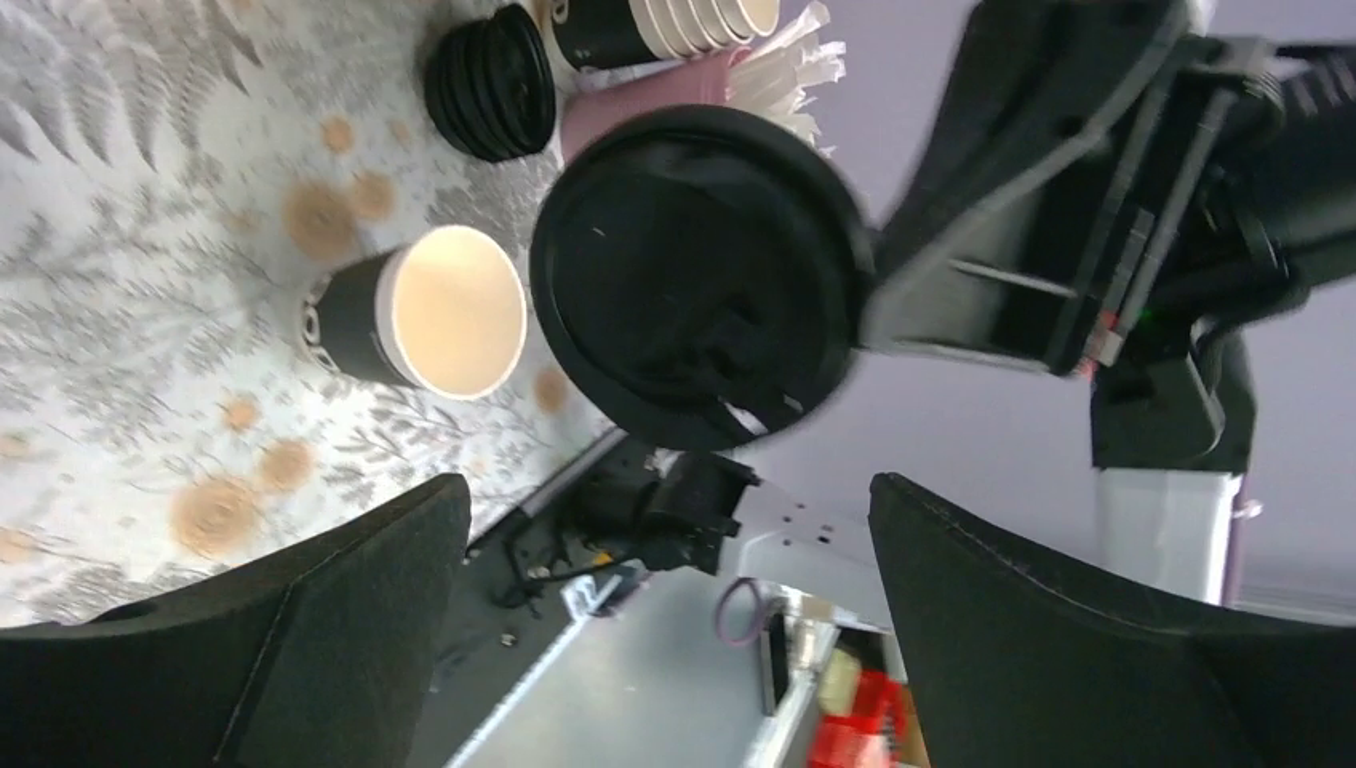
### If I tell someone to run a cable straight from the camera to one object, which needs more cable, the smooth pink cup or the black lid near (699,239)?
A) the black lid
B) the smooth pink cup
B

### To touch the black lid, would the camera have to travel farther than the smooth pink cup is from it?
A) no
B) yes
A

